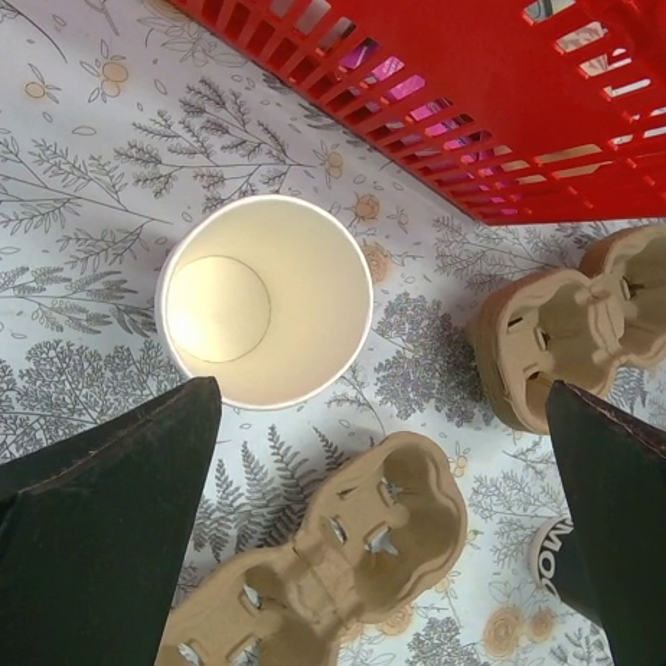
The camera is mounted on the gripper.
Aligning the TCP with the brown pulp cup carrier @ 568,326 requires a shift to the right.
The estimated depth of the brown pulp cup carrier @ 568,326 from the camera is 16.5 inches.
